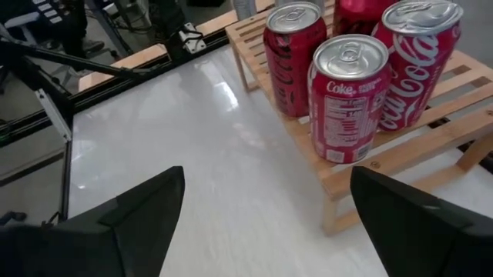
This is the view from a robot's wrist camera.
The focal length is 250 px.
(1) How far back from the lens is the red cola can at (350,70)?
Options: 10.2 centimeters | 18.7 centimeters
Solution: 18.7 centimeters
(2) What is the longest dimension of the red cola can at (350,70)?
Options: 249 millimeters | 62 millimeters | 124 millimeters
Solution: 124 millimeters
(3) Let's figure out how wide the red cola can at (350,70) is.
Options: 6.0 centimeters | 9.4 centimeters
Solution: 6.0 centimeters
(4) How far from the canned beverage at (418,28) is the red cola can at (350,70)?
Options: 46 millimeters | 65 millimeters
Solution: 65 millimeters
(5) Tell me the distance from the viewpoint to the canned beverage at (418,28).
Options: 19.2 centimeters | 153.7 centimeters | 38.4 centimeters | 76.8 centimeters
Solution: 19.2 centimeters
